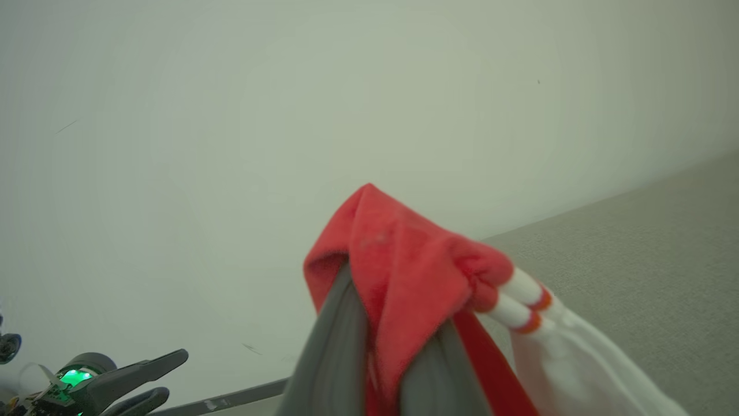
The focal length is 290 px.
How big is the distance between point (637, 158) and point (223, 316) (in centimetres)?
98.2

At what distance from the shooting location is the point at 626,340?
236 millimetres

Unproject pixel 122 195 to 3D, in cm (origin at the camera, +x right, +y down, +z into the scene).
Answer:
(-52.9, -2.1, 59.1)

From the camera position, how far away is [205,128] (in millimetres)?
551

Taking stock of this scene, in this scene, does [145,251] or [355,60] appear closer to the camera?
[355,60]

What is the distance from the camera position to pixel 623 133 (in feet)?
1.785

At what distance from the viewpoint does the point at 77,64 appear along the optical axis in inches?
19.65

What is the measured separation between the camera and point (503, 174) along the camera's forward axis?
58.4cm

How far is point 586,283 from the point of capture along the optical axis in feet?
1.005

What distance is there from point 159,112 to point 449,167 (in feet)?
1.898

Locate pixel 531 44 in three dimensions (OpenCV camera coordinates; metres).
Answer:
(0.287, -0.287, 0.502)

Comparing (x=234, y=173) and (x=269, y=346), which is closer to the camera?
(x=234, y=173)

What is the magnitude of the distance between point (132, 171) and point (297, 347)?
1.805 feet

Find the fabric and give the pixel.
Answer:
[404,260]

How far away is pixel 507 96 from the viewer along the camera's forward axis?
1.746 feet

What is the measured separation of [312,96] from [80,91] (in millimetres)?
444

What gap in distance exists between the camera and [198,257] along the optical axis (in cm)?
64.3

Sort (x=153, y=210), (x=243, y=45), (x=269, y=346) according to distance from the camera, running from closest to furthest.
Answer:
(x=243, y=45), (x=153, y=210), (x=269, y=346)
